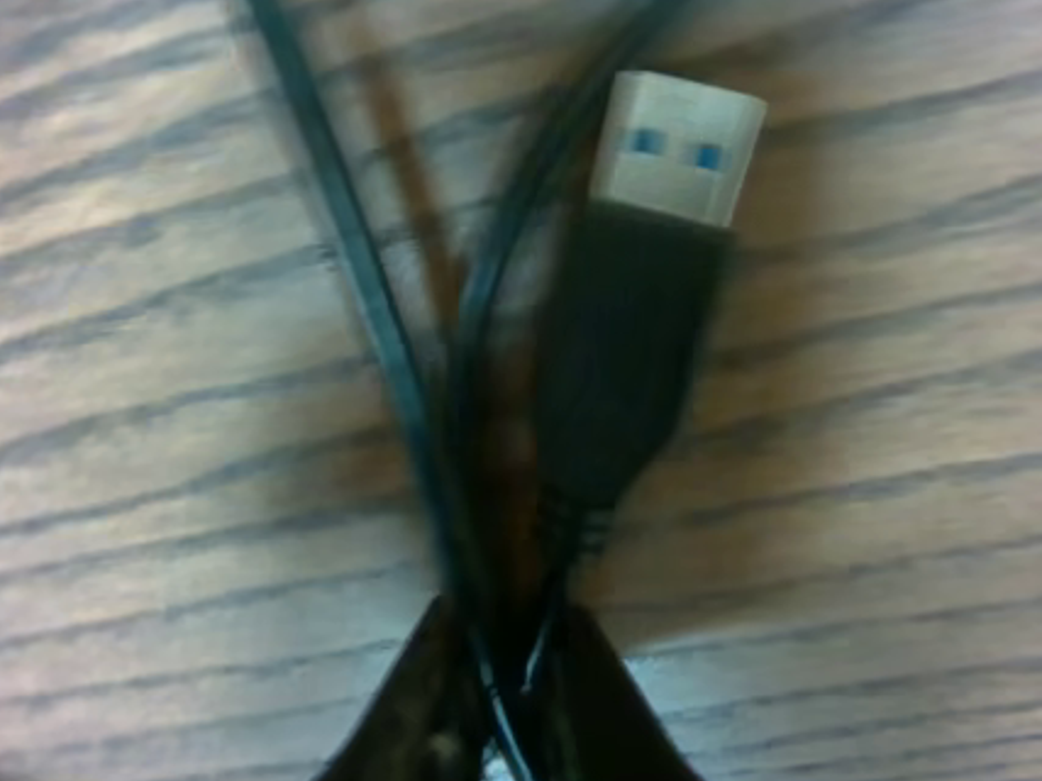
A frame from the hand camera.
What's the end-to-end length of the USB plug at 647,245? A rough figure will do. 2 inches
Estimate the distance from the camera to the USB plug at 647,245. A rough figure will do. 3 inches
